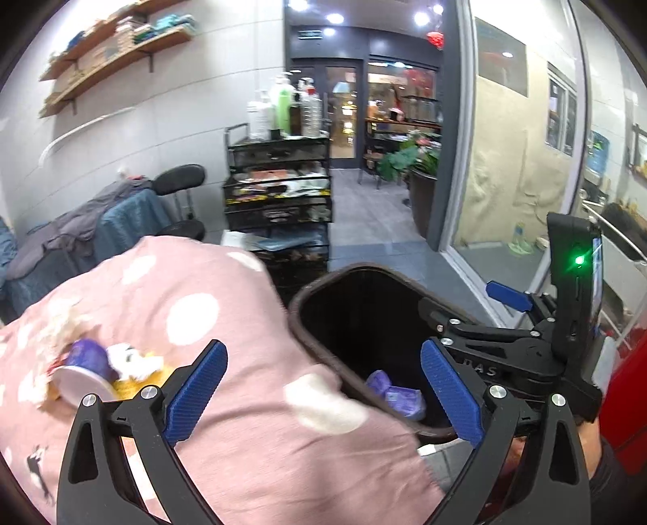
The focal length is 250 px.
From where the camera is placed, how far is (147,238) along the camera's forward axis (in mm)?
395

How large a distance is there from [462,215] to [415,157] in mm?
658

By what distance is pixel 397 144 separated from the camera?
321.3 cm

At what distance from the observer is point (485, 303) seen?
119.6cm

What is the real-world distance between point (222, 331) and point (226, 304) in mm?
42

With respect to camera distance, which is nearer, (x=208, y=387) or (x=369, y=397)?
(x=208, y=387)

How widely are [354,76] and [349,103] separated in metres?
0.520

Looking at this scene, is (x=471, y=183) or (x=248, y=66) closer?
(x=248, y=66)

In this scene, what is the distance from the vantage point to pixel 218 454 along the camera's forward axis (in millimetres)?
133

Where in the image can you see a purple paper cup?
[83,370]

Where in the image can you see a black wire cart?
(279, 190)

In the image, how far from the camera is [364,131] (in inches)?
144.81

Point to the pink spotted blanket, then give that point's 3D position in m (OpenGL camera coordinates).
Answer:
(227, 420), at (-0.075, -0.115, -0.155)

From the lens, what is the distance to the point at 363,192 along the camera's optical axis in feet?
10.124

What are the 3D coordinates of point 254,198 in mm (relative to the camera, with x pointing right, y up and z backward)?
(-203, 212, -682)

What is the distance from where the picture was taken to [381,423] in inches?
7.03

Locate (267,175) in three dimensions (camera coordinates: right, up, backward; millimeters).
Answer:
(-173, 293, -707)

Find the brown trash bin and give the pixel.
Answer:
(301, 319)

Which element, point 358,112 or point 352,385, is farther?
point 358,112

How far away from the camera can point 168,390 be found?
0.067 meters

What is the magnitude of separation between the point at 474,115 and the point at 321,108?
1.013 m
